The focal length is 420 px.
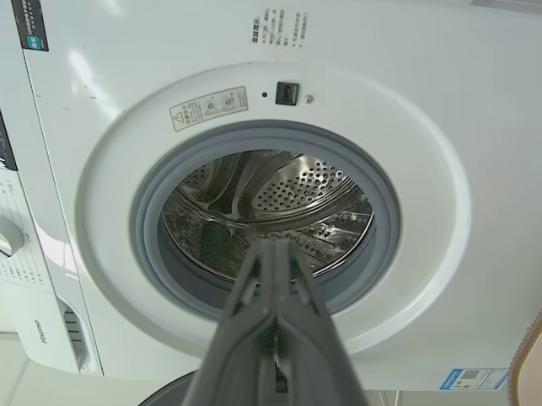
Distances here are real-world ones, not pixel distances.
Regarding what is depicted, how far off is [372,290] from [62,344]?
1.561 feet

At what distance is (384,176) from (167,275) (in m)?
0.314

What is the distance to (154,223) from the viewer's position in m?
0.510

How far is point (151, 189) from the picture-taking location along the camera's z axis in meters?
0.480

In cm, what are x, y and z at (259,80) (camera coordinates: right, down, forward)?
(-1.3, -11.8, 41.4)

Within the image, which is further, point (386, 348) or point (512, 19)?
point (386, 348)

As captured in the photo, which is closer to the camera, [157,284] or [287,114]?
[287,114]

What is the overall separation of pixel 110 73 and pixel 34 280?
1.067 feet

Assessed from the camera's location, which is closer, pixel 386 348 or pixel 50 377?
pixel 386 348

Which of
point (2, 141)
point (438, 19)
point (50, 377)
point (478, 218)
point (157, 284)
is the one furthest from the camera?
point (50, 377)

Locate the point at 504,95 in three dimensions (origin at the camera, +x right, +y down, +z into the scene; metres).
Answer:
(0.226, -0.104, 0.412)

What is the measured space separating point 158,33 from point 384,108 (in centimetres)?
22.8

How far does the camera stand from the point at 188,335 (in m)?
0.646

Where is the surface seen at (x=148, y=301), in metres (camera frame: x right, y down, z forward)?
(-0.179, 0.144, 0.598)

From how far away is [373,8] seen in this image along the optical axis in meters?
0.363

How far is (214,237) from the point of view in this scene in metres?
0.904

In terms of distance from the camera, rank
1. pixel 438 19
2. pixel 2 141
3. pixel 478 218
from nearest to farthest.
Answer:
pixel 438 19 → pixel 2 141 → pixel 478 218

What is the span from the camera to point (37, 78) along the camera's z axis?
15.43 inches

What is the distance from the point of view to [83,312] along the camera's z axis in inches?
22.95

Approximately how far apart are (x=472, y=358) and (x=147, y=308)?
20.75 inches

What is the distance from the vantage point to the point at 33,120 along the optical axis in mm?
417

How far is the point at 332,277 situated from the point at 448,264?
17.5 cm

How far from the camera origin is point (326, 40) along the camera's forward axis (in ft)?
1.236
